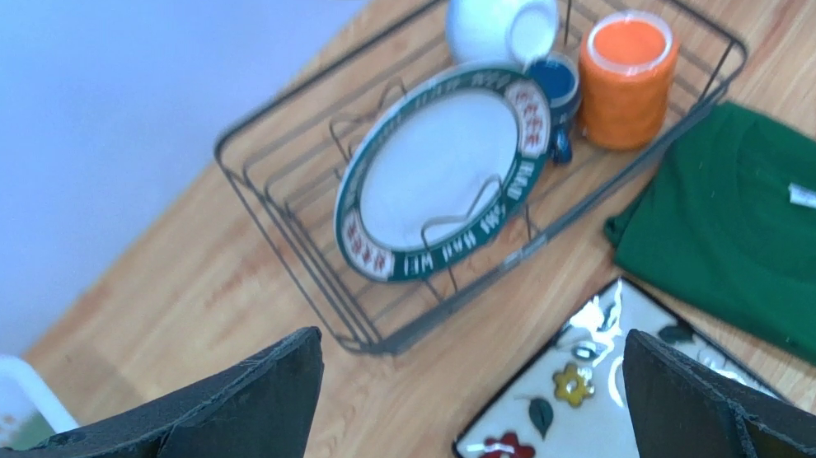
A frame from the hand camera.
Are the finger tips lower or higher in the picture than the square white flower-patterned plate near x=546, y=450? Higher
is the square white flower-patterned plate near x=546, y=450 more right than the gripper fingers Yes
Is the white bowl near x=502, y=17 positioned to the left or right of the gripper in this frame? Right
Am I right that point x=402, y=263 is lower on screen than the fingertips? No
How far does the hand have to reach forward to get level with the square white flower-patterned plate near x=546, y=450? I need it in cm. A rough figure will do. Approx. 9 cm
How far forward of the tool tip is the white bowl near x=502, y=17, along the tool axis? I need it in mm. Approx. 420 mm
